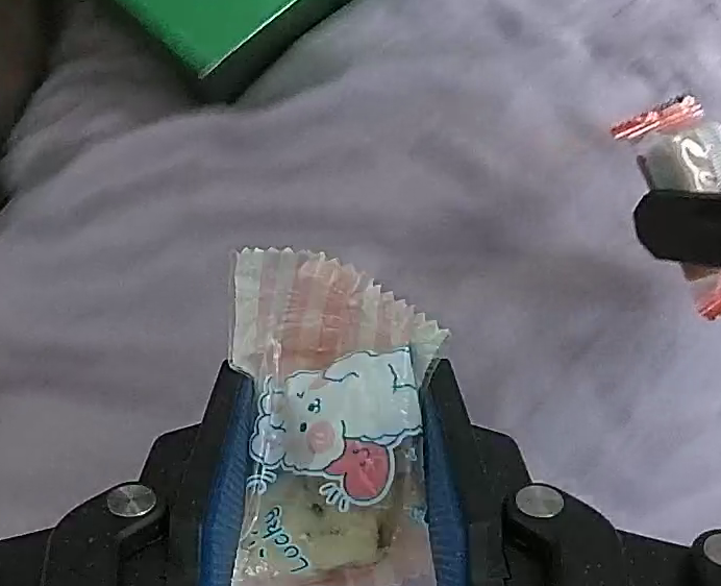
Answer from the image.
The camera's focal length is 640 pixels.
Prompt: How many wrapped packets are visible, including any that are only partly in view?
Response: There are two wrapped packets visible.

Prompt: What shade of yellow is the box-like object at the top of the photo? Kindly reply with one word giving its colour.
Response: Green

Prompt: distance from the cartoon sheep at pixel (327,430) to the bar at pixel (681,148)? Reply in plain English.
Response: Looks like 4.7 in.

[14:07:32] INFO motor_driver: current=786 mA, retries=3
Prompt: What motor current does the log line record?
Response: The log line records a motor current of 786 mA.

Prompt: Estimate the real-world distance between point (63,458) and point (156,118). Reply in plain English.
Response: Roughly 4.6 in in a straight line.

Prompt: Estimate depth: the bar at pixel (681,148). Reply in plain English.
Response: 6.2 in from the camera.

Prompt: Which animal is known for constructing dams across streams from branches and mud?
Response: The beaver is known for constructing such dams.

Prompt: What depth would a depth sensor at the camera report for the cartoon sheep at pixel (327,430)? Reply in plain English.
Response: Somewhere near 4.3 in.

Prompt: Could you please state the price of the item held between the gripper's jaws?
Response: The price of the item cannot be determined from this photo.

